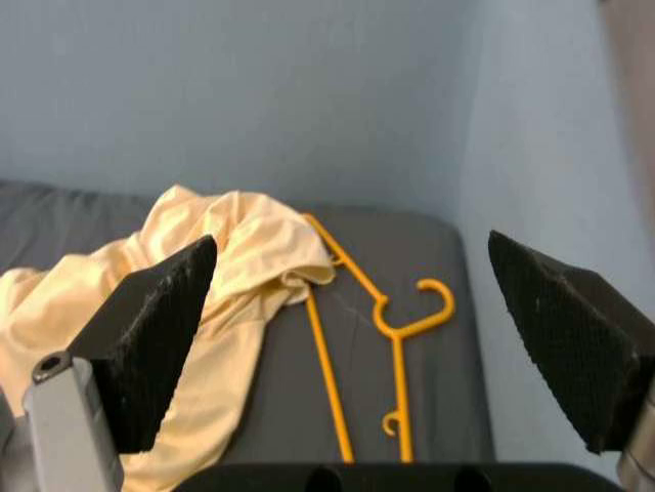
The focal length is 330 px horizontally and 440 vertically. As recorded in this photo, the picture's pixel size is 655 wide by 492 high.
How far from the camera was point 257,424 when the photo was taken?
0.388 metres

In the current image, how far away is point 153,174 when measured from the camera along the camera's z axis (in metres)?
0.763

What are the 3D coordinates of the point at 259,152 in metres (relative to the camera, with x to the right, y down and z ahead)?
(-0.132, -0.143, 0.680)

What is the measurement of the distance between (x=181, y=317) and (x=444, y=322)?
429mm

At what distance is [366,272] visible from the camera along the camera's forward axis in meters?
0.538

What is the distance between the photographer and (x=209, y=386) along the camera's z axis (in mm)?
394

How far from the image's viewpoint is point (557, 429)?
0.855ft

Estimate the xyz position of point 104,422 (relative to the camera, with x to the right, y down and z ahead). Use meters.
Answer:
(-0.046, 0.028, 0.069)

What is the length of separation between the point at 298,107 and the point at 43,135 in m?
0.635

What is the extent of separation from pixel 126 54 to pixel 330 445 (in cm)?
65.3

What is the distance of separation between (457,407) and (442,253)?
0.737 feet

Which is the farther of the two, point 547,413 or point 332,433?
point 332,433

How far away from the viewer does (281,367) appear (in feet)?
1.411

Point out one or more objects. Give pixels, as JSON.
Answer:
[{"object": "orange hanger", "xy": [398, 394]}]

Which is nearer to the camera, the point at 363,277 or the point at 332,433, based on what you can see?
the point at 332,433

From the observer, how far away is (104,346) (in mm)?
71

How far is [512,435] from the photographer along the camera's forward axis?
331mm

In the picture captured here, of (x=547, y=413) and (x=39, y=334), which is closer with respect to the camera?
(x=547, y=413)
